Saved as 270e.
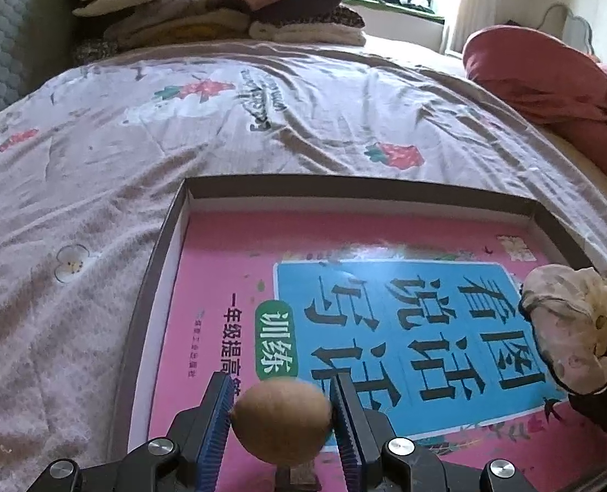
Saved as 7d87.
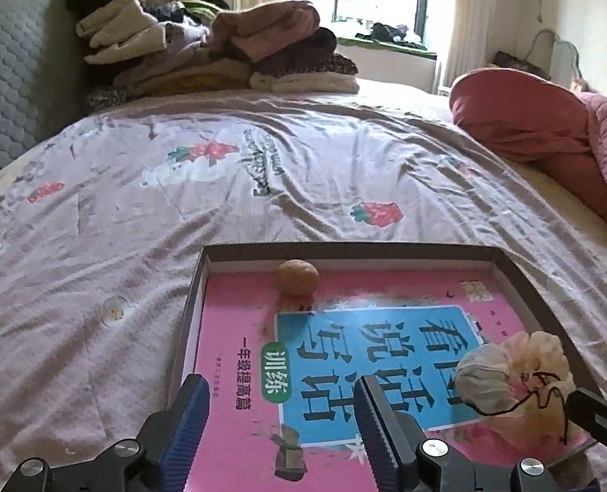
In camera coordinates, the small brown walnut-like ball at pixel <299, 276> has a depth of twenty-eight centimetres.
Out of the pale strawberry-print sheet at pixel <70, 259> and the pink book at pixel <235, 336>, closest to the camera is the pink book.
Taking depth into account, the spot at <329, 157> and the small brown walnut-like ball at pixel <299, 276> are thirty-two centimetres apart.
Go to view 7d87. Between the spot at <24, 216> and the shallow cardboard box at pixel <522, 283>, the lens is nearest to the shallow cardboard box at pixel <522, 283>.
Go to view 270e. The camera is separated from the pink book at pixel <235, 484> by eleven centimetres.
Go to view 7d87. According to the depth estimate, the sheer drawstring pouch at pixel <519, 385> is eighteen centimetres from the camera.
